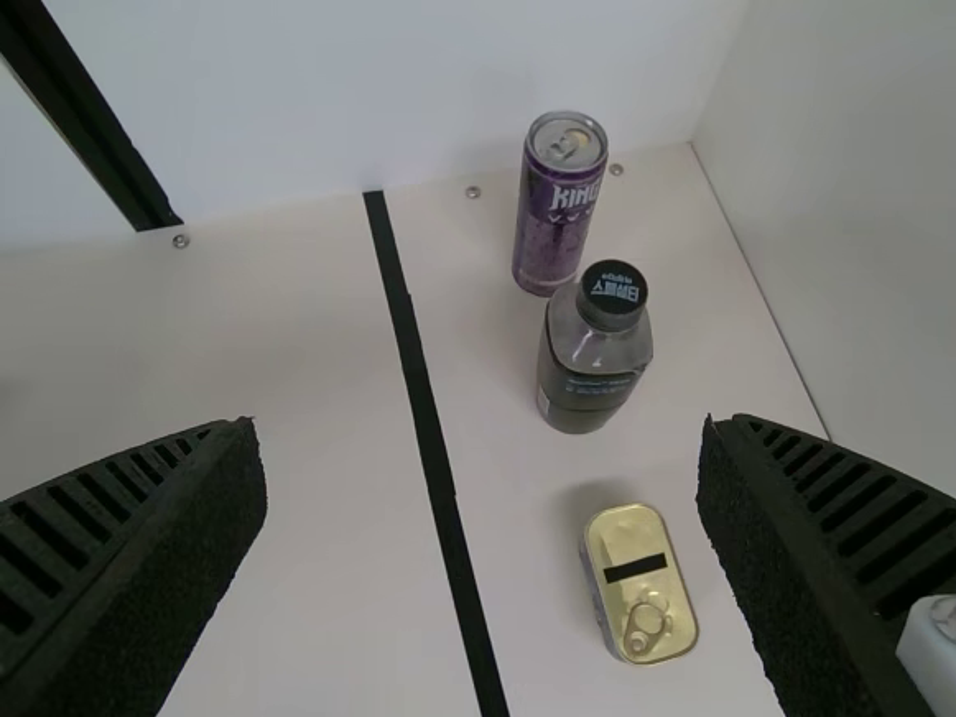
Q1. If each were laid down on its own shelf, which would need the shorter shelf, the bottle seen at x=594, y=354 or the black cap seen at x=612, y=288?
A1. the black cap

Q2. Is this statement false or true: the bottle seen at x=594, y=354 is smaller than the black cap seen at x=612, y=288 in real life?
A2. false

